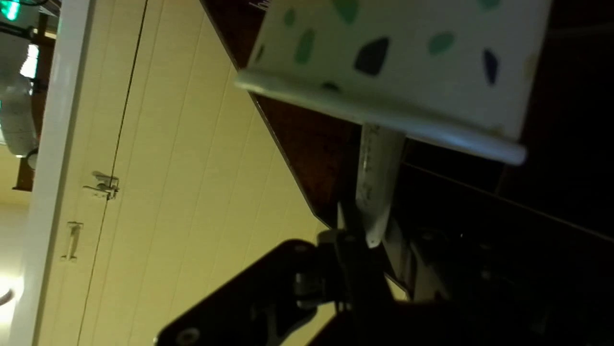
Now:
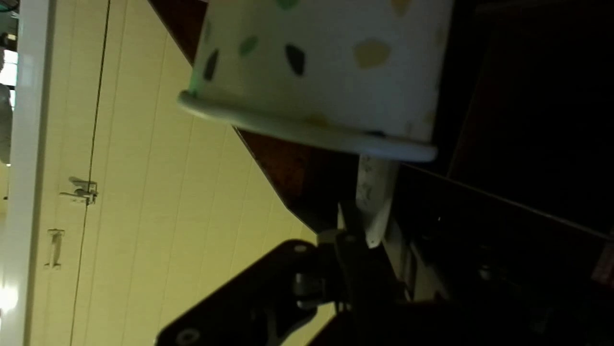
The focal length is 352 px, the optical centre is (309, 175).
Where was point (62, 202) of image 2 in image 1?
[84, 195]
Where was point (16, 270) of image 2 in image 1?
[33, 262]
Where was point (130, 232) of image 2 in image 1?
[147, 230]
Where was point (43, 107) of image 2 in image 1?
[74, 102]
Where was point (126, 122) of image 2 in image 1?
[152, 121]
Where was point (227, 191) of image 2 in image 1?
[243, 194]
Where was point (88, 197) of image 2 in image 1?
[109, 192]
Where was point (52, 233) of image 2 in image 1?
[71, 226]
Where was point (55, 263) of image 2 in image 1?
[72, 256]
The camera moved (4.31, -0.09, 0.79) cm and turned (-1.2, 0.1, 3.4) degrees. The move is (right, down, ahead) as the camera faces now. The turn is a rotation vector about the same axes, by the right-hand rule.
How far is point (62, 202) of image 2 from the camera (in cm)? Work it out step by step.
Match in image 1: (84, 195)
Lens distortion: small
Without the rotation = (84, 195) rotated by (1.2, -0.1, -3.4) degrees = (85, 201)
Shift in x = 85 - 62 = 23 px
Pixels from centre = 85 - 309 = -224 px
Depth = (focal length * move right - pixels from centre * move ahead) / shift = (352 * 4.31 - (-224) * 0.79) / 23 = (1517.12 - (-176.96)) / 23 = 1694.08 / 23 = 73.7 cm
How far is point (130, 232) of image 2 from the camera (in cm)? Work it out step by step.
Match in image 1: (147, 230)
Lens distortion: small
Without the rotation = (147, 230) rotated by (1.2, -0.1, -3.4) degrees = (150, 232)
Shift in x = 150 - 130 = 20 px
Pixels from centre = 150 - 309 = -159 px
Depth = (focal length * move right - pixels from centre * move ahead) / shift = (352 * 4.31 - (-159) * 0.79) / 20 = (1517.12 - (-125.61)) / 20 = 1642.73 / 20 = 82.1 cm
